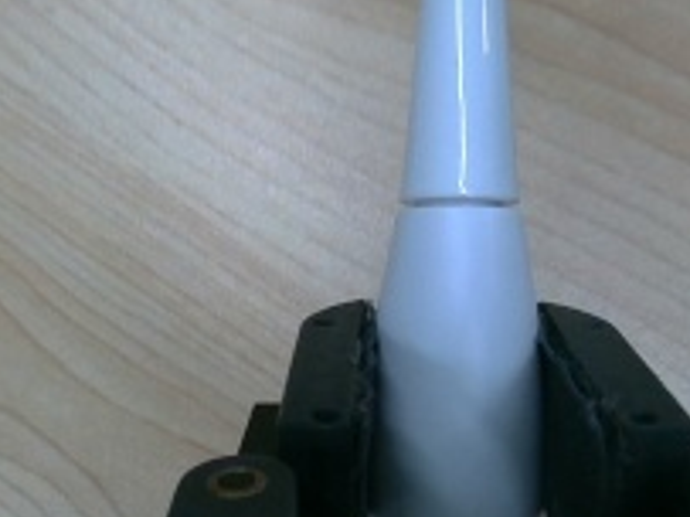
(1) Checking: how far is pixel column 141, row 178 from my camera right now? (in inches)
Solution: ~5.8 in
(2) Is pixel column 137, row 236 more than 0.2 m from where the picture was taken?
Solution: nope
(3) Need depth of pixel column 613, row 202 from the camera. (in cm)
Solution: ~13.4 cm
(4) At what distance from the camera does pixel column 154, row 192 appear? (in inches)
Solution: ~5.7 in
